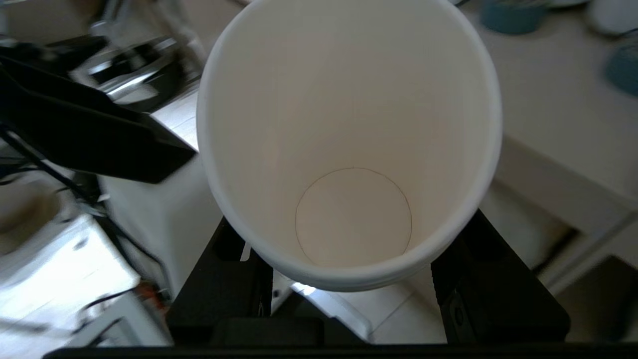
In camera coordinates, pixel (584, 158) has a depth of 421 mm.
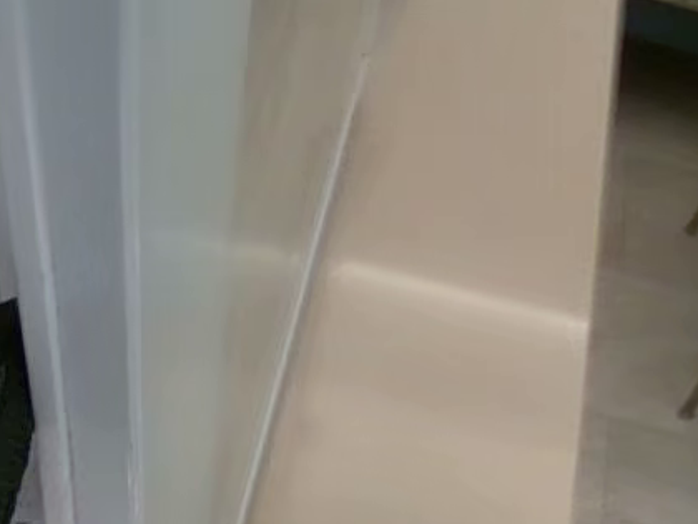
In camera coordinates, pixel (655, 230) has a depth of 2090 mm.
